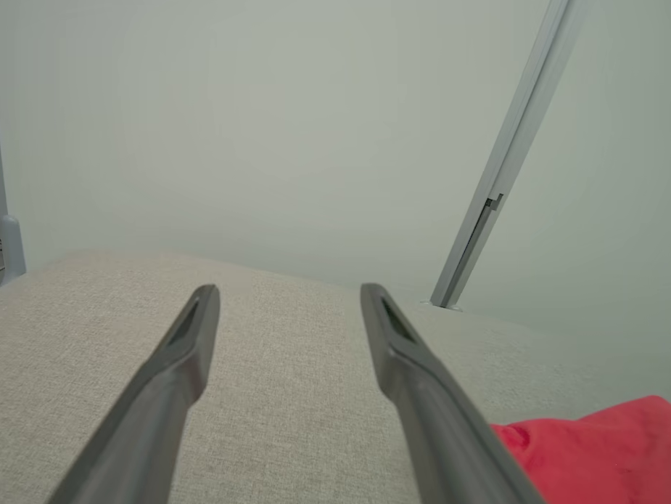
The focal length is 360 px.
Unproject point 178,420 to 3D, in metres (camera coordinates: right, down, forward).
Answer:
(-0.032, 0.034, 0.069)

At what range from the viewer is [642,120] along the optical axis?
697 millimetres

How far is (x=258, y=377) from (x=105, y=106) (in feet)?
2.050

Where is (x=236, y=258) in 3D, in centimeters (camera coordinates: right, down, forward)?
(-21.5, 1.6, 76.2)

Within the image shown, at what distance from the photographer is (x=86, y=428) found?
0.216 meters

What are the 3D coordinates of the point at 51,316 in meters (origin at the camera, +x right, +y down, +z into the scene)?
(-0.266, 0.061, 0.306)

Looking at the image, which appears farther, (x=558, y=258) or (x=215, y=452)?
(x=558, y=258)

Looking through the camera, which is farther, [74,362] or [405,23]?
[405,23]

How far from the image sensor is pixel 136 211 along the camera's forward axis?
0.708m

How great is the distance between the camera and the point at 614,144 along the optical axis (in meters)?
0.715

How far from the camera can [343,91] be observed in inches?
25.60

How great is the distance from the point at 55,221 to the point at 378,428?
0.794 metres

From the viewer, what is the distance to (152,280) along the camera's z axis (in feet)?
1.322

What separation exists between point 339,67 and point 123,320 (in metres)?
0.546

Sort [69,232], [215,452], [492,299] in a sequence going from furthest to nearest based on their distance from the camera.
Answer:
1. [492,299]
2. [69,232]
3. [215,452]

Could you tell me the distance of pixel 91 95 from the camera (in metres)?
0.612

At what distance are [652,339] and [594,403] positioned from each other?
2.287 ft

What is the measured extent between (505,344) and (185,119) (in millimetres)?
637

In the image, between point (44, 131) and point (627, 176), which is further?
point (627, 176)

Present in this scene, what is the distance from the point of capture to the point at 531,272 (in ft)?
2.705

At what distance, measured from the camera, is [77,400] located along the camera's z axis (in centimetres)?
23.1

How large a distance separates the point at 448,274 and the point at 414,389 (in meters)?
0.778

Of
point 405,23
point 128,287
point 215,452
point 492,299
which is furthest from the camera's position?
point 492,299
